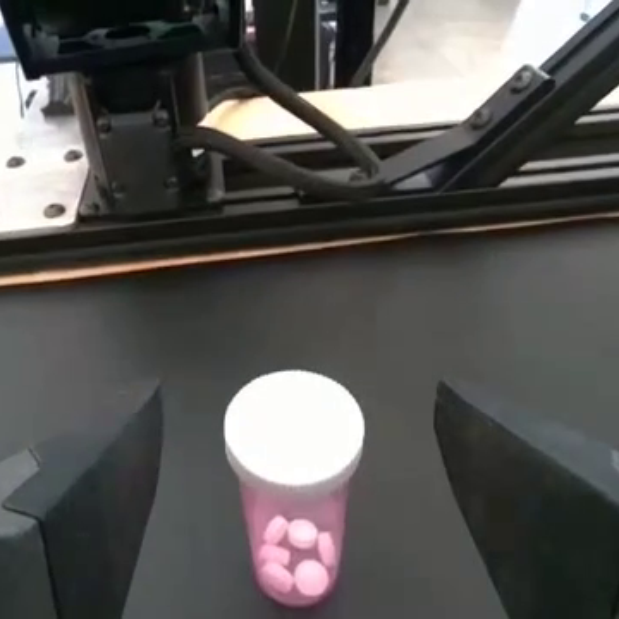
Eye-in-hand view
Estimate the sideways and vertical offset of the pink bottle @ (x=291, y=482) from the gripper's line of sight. 0.2 cm to the left, 0.5 cm down
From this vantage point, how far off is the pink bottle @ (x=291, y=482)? 9.7 cm
